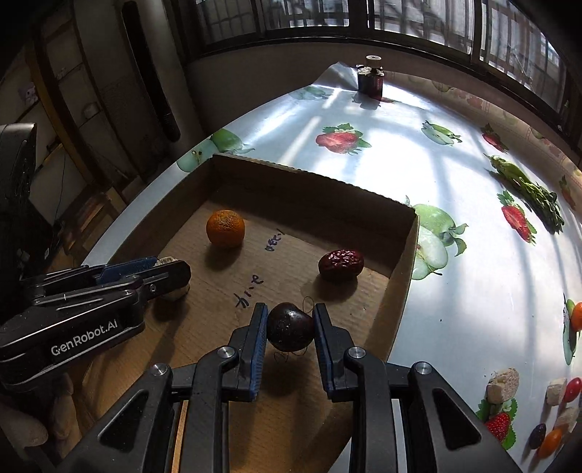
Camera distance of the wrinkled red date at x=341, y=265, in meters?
0.143 m.
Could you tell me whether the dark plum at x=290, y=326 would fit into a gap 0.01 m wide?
No.
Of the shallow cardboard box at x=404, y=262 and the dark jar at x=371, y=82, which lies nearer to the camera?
The shallow cardboard box.
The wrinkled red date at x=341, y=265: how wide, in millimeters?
31 mm.
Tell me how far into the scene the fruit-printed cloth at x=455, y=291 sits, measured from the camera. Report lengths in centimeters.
13.8 cm.
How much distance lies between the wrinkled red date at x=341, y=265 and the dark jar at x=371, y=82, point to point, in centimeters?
43.5 cm.
